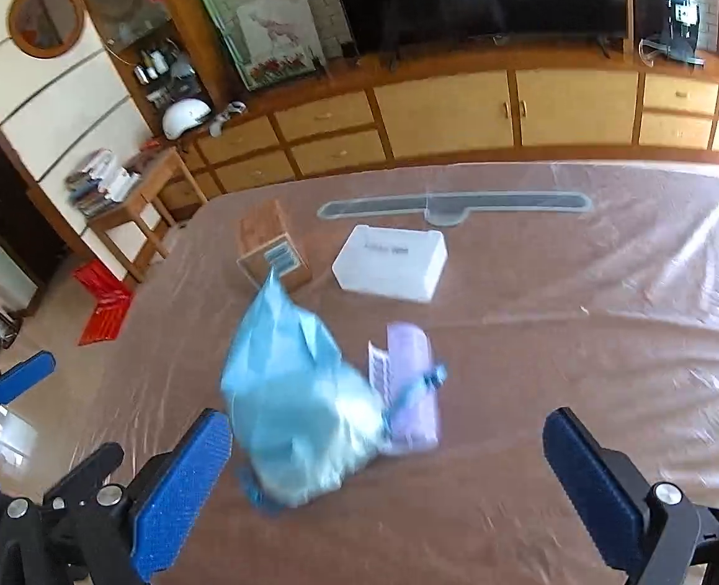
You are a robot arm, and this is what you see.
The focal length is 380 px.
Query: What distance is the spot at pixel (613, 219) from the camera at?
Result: About 274 millimeters
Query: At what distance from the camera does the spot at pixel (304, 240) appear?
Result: About 374 millimeters
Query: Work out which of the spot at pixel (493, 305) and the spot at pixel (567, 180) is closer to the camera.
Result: The spot at pixel (493, 305)
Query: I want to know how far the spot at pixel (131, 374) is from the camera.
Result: About 337 millimeters
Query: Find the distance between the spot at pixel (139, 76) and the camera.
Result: About 1676 millimeters
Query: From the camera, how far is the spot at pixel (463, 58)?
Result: About 1318 millimeters
